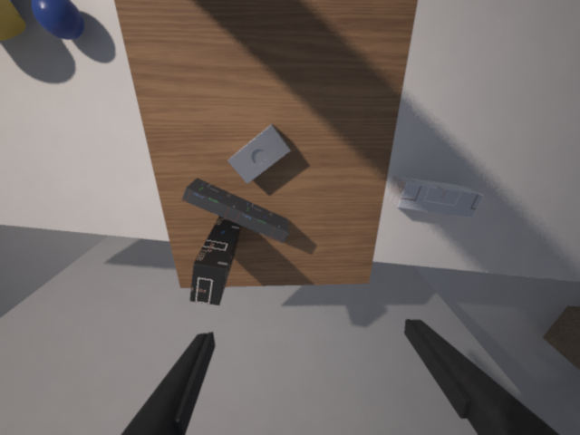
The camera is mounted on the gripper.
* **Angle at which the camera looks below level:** 65°
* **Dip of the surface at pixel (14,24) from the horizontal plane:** 90°
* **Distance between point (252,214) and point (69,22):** 27 cm
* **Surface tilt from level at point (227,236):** 90°
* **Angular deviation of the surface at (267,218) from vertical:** 1°
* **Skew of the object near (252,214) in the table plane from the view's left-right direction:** 27°
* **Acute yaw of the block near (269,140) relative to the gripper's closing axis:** 34°
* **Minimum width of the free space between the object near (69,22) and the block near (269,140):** 20 cm
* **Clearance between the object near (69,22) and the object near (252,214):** 19 cm
